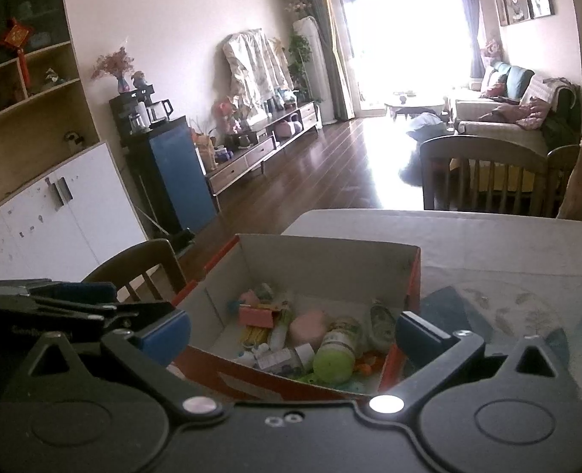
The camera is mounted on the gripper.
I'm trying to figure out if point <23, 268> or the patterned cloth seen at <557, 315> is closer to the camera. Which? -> patterned cloth seen at <557, 315>
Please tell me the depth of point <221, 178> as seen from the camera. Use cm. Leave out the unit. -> 271.8
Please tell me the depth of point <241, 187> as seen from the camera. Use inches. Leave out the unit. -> 127.1
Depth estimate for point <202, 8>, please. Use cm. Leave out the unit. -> 263.5
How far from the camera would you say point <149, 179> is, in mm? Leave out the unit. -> 2188
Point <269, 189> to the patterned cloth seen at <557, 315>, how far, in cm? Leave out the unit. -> 283.4
